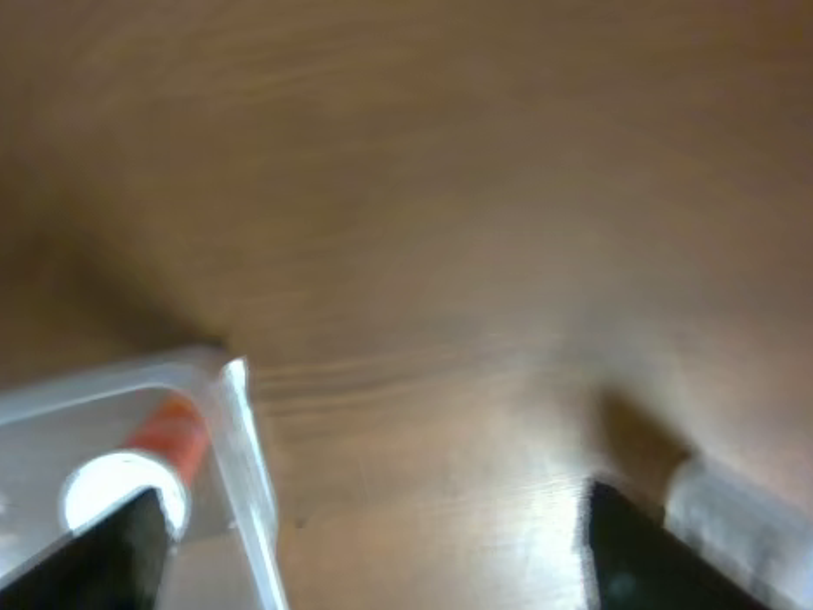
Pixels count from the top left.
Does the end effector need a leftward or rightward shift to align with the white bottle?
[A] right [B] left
A
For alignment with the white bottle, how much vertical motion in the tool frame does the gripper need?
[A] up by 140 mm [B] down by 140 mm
B
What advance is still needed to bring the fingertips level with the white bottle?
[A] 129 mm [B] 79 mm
A
